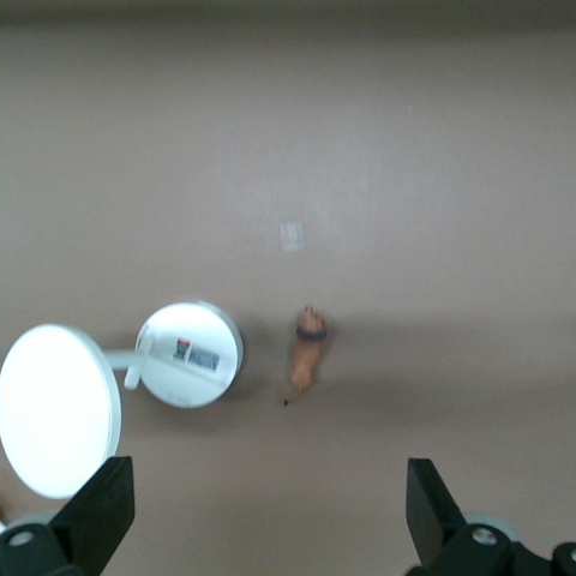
How far is the disc seen at (58, 408) displaced sideways from the gripper fingers? (Unit: cm)
Answer:
left: 15.6
Depth reading at the disc seen at (58, 408)? (Unit: cm)
Answer:
31.5
